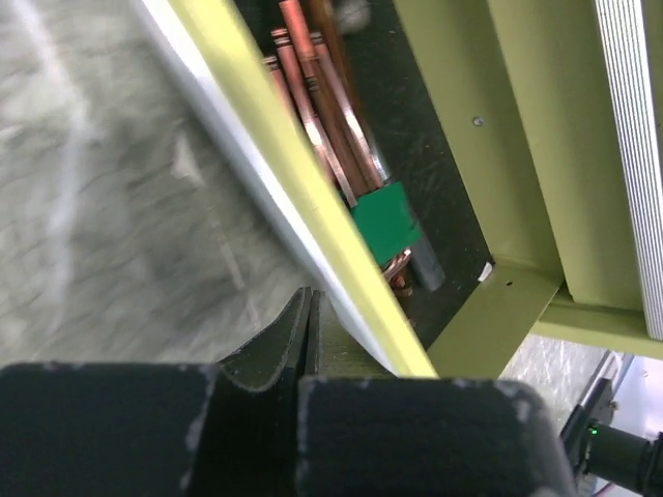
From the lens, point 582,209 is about 20.3 cm away.
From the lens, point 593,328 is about 23.2 cm away.
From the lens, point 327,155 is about 18.6 cm away.
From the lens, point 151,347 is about 16.9 cm away.
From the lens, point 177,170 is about 17.2 cm away.
